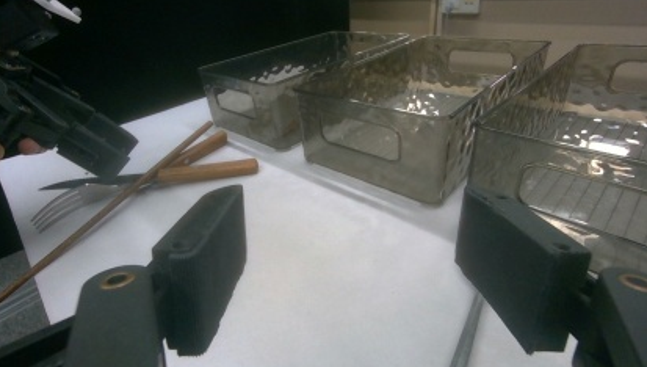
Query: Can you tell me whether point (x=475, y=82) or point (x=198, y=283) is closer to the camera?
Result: point (x=198, y=283)
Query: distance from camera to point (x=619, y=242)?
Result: 18.4 centimetres
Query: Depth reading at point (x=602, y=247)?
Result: 19.1 centimetres
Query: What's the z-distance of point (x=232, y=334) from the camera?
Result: 19.2 centimetres
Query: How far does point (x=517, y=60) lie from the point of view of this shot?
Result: 40.6 centimetres
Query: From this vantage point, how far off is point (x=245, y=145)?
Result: 40.5 centimetres
